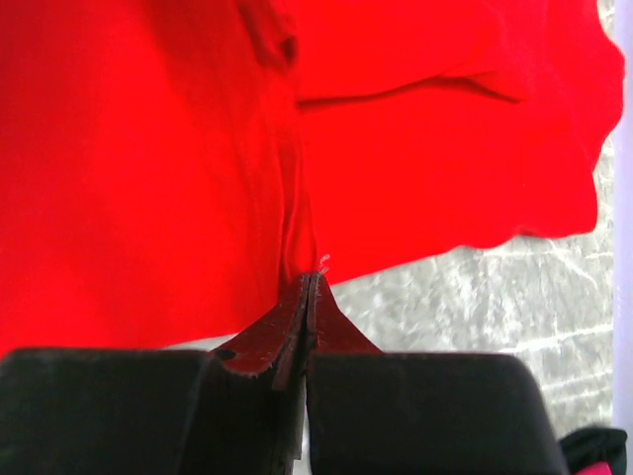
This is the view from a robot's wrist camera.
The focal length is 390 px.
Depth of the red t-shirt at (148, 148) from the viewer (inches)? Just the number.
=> 6.8
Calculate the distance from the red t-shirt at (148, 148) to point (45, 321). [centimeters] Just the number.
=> 8.7
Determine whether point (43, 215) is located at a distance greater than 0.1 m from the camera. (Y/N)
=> Y
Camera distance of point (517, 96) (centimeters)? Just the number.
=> 22.1
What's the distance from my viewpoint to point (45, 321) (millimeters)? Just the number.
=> 167
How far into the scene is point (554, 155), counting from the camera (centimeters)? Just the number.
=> 24.6
